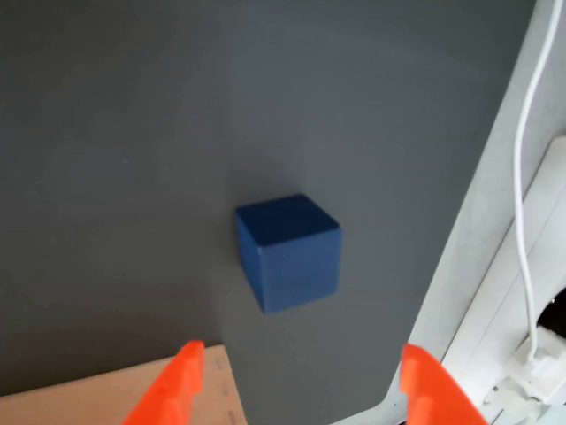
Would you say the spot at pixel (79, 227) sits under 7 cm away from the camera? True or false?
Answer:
false
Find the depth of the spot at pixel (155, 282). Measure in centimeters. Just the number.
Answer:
18.3
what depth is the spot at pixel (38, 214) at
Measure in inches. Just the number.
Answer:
5.7
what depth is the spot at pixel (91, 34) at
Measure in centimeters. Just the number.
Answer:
12.1
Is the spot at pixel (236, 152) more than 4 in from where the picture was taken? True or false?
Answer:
true
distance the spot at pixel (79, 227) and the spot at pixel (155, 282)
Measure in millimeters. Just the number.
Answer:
52
